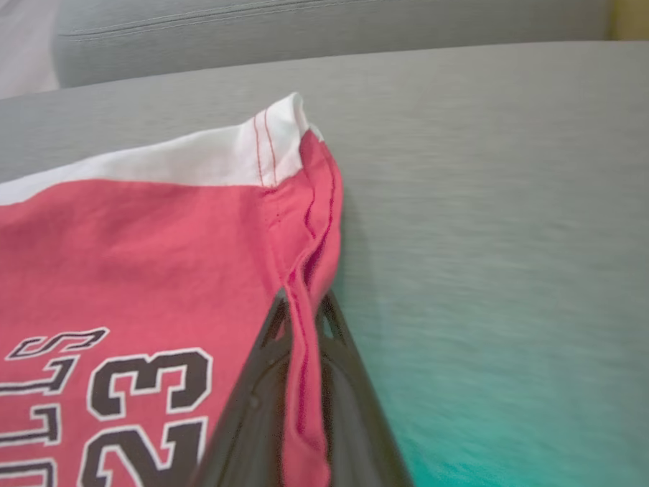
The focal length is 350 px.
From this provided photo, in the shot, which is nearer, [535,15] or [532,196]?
[532,196]

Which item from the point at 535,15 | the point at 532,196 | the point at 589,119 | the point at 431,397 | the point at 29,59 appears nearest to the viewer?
the point at 431,397

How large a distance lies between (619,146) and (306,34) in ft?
0.881

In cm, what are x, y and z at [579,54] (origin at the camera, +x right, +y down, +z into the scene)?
(12.2, -9.1, 17.9)

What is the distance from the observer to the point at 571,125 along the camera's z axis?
0.473ft

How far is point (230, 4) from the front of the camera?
12.64 inches

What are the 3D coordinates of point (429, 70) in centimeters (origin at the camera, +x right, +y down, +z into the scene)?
(5.1, -8.4, 18.0)

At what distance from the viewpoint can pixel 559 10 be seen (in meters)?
0.301

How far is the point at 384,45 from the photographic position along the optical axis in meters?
0.321

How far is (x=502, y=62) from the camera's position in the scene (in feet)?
0.588

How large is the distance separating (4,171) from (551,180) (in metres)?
0.251

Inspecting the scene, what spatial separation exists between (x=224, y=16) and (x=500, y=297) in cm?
34.1

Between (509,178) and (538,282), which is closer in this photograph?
(538,282)

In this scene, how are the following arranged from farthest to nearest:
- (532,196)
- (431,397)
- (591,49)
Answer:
(591,49)
(532,196)
(431,397)

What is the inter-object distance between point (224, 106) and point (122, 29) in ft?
0.838

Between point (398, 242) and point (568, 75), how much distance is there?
0.124 metres

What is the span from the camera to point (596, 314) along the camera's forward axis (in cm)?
9.8

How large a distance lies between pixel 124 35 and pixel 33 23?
1387 mm

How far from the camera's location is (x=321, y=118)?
16.4 centimetres

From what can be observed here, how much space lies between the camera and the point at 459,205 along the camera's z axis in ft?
0.405

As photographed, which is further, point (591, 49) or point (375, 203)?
point (591, 49)

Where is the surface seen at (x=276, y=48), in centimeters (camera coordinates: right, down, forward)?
(-4.5, -17.8, 33.1)

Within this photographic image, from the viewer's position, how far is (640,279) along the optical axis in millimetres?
104
